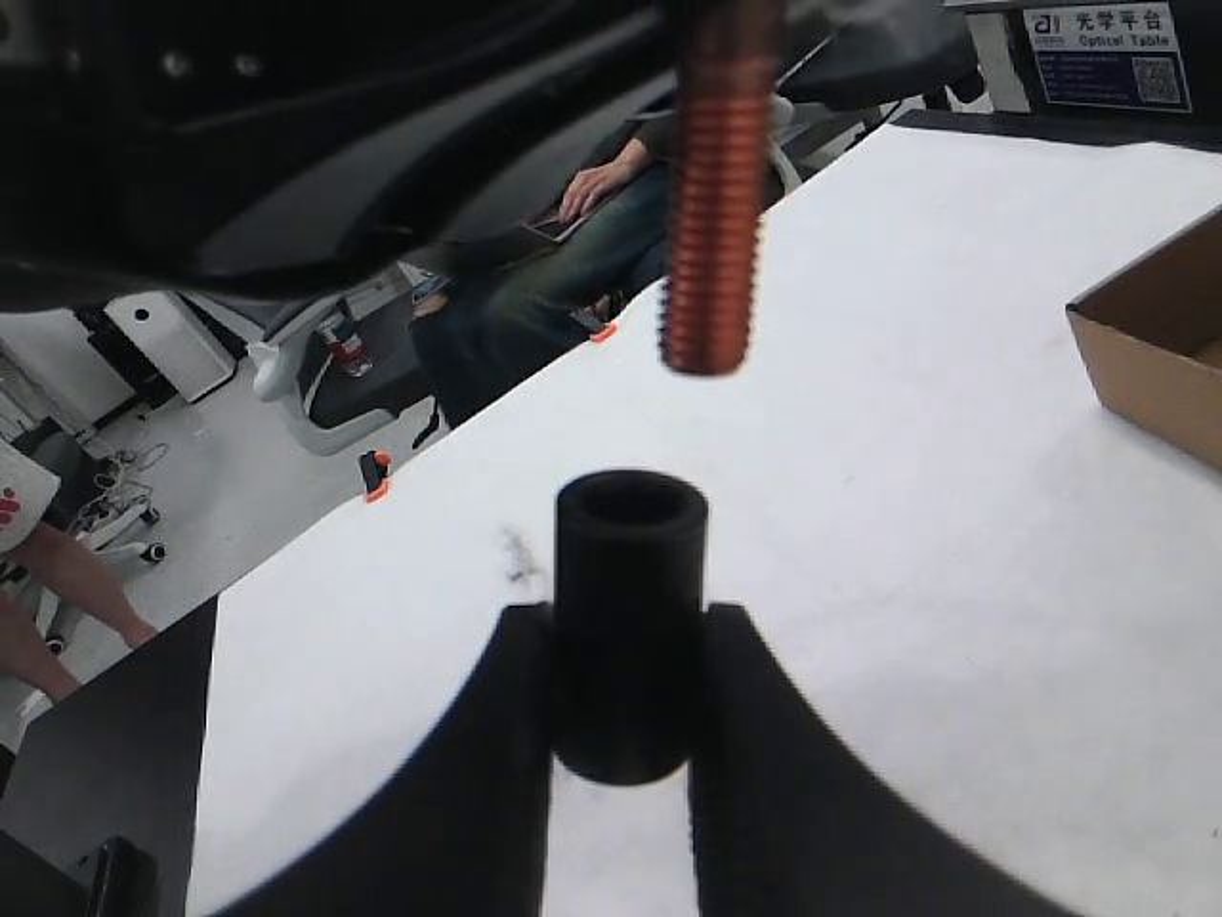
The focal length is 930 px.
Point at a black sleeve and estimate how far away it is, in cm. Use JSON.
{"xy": [631, 619], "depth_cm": 10.1}
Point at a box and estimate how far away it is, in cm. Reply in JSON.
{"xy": [1161, 354], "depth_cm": 31.1}
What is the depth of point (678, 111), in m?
0.083
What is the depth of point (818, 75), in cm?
189.2
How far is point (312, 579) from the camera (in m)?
0.609
